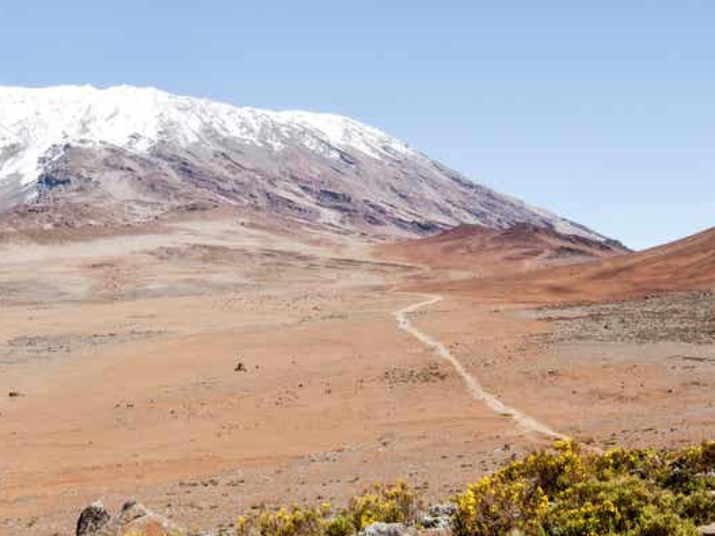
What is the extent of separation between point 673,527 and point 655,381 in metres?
24.7

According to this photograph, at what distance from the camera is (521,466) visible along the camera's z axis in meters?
15.3

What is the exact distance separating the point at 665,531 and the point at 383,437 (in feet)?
53.8

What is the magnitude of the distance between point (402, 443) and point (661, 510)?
47.8 ft

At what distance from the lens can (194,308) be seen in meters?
74.9

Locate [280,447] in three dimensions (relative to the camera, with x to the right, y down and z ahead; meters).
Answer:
(-2.36, 5.58, 26.13)

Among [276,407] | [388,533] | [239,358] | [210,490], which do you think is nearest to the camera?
[388,533]

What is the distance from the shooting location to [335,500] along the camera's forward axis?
59.7ft

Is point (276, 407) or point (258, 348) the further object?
point (258, 348)

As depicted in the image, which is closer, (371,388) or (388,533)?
(388,533)

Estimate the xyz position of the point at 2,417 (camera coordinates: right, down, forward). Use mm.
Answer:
(-13586, 5859, 32920)

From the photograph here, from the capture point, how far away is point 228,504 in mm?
18941

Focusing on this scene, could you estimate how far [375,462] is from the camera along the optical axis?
2269cm

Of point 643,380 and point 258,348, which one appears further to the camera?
point 258,348

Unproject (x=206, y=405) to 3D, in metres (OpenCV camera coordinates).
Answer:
(-5.98, 5.60, 34.21)

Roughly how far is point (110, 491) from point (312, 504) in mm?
6322

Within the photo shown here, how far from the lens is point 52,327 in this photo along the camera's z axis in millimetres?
64313

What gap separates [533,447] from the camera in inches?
903

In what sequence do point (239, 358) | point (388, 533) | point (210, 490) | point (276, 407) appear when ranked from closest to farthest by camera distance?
1. point (388, 533)
2. point (210, 490)
3. point (276, 407)
4. point (239, 358)

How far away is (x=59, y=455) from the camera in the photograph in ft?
86.8

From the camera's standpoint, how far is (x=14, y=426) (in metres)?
31.1

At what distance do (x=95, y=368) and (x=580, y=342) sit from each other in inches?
1001

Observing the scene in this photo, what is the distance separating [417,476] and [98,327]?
157ft
